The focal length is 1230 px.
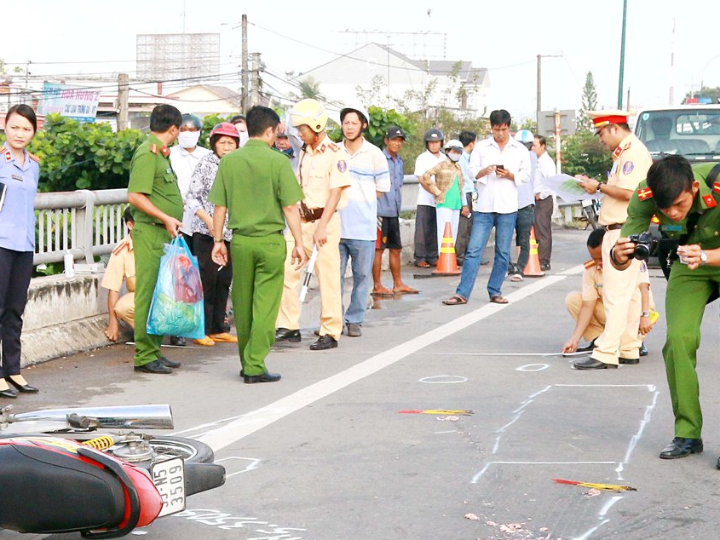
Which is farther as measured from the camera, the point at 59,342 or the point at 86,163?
the point at 86,163

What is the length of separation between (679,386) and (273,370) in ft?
12.1

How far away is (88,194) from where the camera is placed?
10244 mm

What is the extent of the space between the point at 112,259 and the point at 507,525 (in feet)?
18.8

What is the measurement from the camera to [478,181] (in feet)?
41.9

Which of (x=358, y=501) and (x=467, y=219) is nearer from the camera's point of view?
(x=358, y=501)

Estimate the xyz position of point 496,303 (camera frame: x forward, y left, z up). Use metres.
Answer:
(13.09, -1.46, -0.36)

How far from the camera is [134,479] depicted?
4281 millimetres

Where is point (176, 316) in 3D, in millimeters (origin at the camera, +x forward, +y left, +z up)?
(8895, 1327, -336)

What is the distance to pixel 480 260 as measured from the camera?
496 inches

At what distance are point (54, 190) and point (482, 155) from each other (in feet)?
16.3

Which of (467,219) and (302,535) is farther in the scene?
(467,219)

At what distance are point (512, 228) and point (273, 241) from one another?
466cm

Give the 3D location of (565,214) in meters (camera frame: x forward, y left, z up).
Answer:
(25.99, -4.36, 1.19)

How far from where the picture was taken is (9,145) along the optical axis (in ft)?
25.7

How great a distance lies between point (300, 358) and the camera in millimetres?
9664

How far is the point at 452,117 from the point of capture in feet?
171

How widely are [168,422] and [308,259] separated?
4536 mm

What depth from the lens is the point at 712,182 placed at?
19.1 feet

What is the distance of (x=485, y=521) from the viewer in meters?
5.06

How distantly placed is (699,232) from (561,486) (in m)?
1.44

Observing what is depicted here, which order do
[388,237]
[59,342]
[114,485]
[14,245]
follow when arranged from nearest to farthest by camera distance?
[114,485], [14,245], [59,342], [388,237]

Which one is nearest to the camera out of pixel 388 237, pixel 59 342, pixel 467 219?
pixel 59 342
